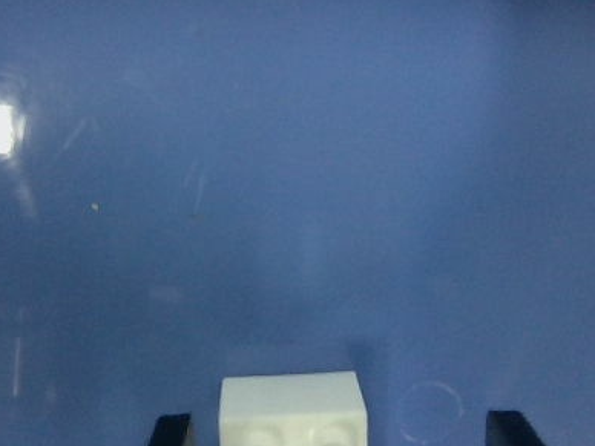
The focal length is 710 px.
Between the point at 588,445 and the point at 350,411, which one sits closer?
the point at 350,411

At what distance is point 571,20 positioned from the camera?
0.523 ft

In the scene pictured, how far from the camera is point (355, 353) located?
0.176 metres

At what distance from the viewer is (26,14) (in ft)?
0.497

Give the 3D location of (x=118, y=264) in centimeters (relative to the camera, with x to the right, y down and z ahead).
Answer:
(-4.2, 1.0, 16.7)

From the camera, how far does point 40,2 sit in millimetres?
151

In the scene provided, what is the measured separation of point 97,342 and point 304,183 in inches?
2.47

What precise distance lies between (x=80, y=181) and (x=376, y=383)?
8.7 centimetres

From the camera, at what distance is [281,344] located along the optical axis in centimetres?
17.5

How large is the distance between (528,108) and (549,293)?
0.046 meters

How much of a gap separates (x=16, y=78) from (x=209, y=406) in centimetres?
9.0

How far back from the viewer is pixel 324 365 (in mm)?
177

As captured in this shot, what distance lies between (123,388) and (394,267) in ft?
0.237

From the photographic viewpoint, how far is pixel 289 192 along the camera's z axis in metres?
0.165

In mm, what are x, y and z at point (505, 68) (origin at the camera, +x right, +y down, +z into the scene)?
(47, -35, 161)

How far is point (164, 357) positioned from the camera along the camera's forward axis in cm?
17.3

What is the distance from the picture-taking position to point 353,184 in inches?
6.52

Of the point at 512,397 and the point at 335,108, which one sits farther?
the point at 512,397

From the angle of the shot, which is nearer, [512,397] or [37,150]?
[37,150]

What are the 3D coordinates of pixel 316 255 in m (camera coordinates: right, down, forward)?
(0.005, 0.008, 0.169)

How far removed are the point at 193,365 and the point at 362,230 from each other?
0.173 ft
